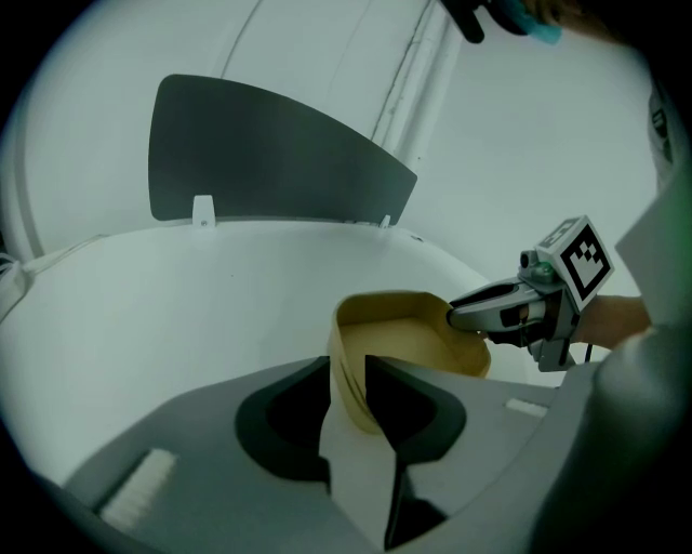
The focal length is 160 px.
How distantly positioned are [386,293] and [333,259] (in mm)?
158

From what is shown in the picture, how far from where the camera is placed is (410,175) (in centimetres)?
55.7

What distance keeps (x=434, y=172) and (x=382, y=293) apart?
0.869 metres

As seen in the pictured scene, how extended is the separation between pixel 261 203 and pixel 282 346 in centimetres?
29.7

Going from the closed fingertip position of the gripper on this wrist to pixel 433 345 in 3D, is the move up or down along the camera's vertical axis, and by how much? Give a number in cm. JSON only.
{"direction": "down", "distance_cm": 2.6}

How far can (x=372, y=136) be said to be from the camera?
495mm

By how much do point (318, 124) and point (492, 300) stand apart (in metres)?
0.417

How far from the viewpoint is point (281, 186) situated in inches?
12.04

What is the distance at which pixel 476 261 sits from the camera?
66.8 cm

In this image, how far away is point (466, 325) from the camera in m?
0.158

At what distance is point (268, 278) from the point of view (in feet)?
0.643

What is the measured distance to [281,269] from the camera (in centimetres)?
21.9

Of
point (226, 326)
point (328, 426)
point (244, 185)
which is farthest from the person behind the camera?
point (244, 185)

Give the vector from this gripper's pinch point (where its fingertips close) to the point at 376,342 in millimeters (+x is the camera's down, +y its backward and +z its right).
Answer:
(11, -40, 22)

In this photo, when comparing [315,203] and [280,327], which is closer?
[280,327]

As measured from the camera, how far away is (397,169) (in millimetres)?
493

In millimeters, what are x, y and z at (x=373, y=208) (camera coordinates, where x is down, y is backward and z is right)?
(-241, -548, 96)

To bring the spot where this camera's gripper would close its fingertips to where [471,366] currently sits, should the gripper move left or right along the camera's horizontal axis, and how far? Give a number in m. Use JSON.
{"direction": "right", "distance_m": 0.131}

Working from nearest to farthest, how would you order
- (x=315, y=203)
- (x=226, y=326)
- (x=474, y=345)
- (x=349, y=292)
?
(x=226, y=326)
(x=474, y=345)
(x=349, y=292)
(x=315, y=203)

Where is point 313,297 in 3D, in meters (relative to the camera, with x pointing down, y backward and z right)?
(0.025, -0.197, -0.041)

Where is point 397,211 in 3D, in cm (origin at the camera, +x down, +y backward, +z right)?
(-28.0, -66.0, 22.0)

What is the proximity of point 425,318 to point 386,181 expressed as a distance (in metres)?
0.489

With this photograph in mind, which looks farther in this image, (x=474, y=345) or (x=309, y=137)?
(x=309, y=137)

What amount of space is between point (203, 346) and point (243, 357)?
0.036m

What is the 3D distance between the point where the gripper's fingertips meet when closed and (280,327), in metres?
0.081

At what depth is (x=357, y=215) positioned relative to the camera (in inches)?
20.51

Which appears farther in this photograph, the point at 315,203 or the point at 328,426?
the point at 315,203
